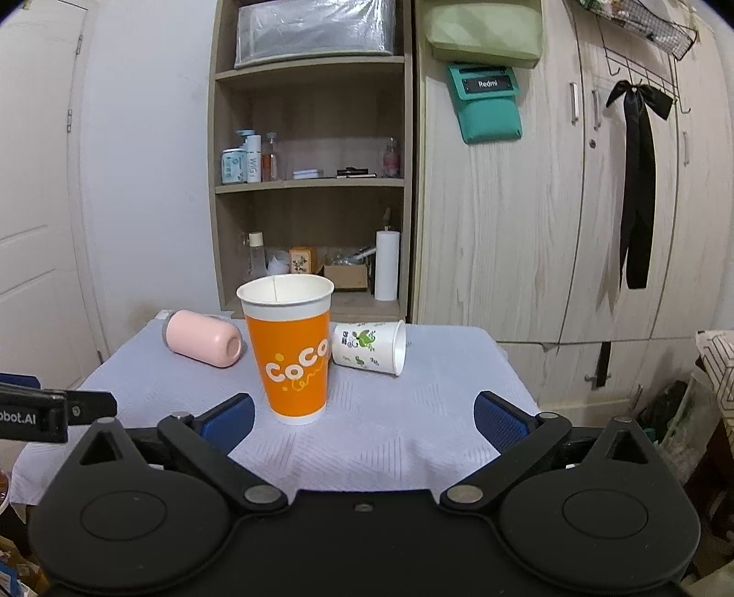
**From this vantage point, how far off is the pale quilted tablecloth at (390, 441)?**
31.1 centimetres.

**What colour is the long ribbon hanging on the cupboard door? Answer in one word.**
Black

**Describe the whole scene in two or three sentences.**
A robot gripper with two open jaws faces a cloth-covered table in a room. An upright paper cup, a paper cup on its side and a pink cylindrical container lying down are on the table. Behind it are open shelves holding bottles and boxes, next to tall pale wooden cupboards.

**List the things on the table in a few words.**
Orange and white cup, white patterned cup, pink cylindrical container

